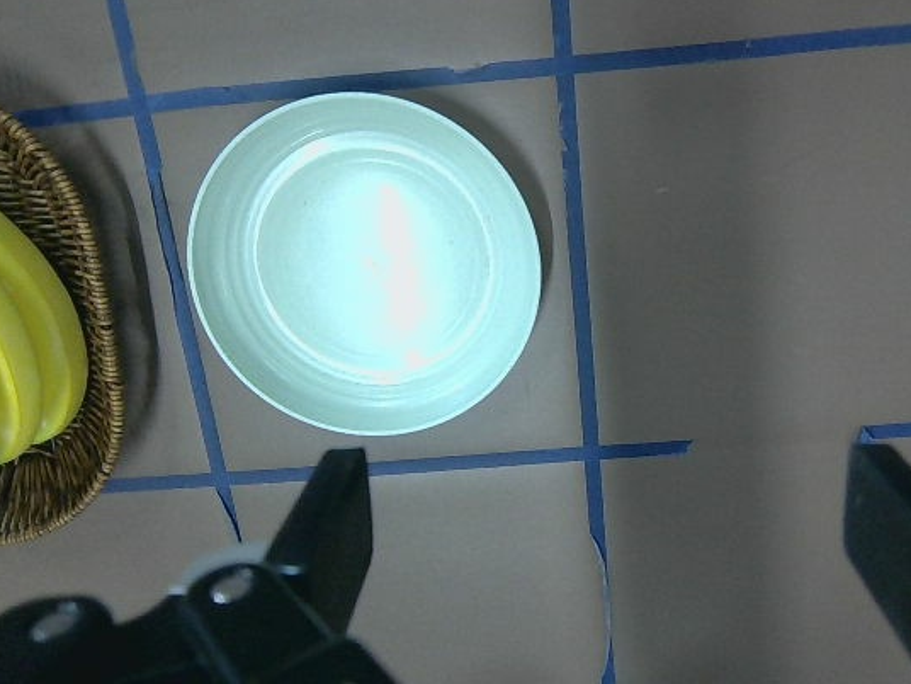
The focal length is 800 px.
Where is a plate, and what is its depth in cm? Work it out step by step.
Position in the image: (362, 250)
Edge pixels: (189, 264), (539, 264)
Size in pixels = 539 - 189 = 350 px
Physical size ≈ 19.6 cm
Depth = focal length * physical size / size in pixels = 800 * 19.6 / 350 = 44.8 cm
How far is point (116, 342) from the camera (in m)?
0.482
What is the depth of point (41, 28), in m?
0.430
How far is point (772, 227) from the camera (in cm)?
45.8
